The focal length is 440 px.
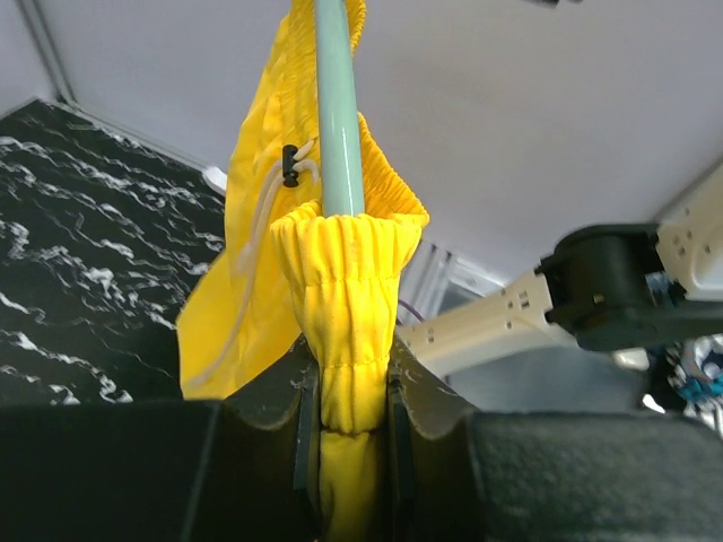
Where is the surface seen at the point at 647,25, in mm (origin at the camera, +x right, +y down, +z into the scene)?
(303, -266, 463)

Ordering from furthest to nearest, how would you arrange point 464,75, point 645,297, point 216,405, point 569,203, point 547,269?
point 569,203, point 464,75, point 547,269, point 645,297, point 216,405

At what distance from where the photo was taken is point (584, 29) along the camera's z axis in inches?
18.95

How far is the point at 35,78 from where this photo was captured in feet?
2.623

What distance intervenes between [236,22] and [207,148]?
0.264 meters

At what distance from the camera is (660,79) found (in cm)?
48.9

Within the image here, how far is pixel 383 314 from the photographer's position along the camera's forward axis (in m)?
0.090

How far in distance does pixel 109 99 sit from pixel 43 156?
17.5cm

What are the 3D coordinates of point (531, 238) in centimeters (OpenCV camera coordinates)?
(27.4, -5.9, 71.6)

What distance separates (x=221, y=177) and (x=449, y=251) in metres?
0.424

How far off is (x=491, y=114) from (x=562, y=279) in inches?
11.85

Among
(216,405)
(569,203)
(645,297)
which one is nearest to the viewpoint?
(216,405)

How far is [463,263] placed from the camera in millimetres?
795

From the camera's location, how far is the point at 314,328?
3.51 inches

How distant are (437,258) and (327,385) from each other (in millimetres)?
719

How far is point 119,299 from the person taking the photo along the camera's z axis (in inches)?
24.77

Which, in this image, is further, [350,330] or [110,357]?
[110,357]

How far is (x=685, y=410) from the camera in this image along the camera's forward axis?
0.701m

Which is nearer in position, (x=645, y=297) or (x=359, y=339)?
(x=359, y=339)

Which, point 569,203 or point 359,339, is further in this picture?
point 569,203

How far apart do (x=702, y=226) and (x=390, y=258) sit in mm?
301

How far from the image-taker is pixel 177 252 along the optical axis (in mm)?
691

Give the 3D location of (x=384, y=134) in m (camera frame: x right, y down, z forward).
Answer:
(0.032, -0.211, 0.663)
